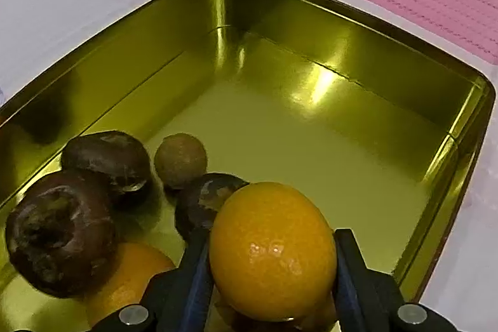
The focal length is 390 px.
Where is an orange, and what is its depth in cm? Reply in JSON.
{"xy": [272, 241], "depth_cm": 9.7}
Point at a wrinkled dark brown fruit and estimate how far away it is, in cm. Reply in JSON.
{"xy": [60, 232], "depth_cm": 10.7}
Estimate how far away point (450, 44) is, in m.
0.264
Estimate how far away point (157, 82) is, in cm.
22.2
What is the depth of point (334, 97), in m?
0.220
